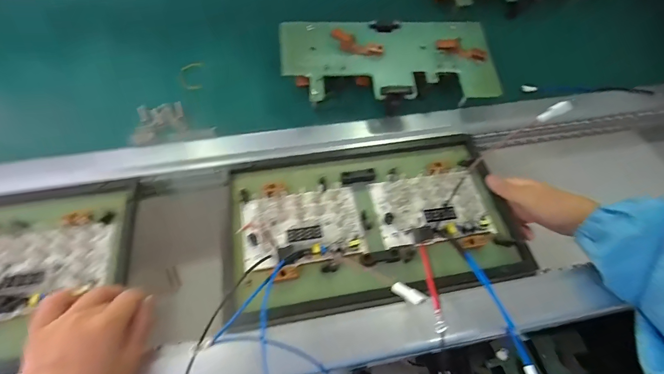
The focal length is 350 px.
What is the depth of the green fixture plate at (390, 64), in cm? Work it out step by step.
Endpoints: (280, 63), (494, 63)
Real span ≈ 30.0 cm
Span in pixels = 494 − 280 = 214 px
Depth = focal length × real span / span in pixels = 350 × 30.0 / 214 = 49.1 cm
